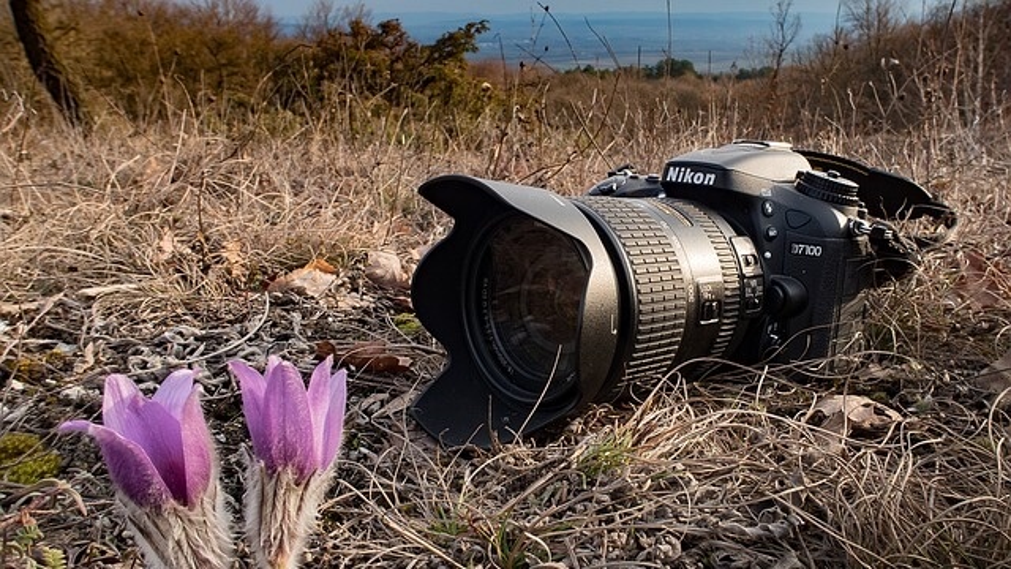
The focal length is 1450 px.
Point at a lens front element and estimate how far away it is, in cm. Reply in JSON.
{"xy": [529, 308], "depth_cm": 58.4}
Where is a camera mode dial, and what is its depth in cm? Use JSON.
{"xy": [828, 187], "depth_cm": 60.4}
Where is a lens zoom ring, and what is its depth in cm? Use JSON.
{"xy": [648, 285], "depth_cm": 54.4}
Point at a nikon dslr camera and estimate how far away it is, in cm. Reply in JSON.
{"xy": [650, 278], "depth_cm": 54.5}
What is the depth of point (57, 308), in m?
0.666
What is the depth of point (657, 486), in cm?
54.1
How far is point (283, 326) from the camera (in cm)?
67.0
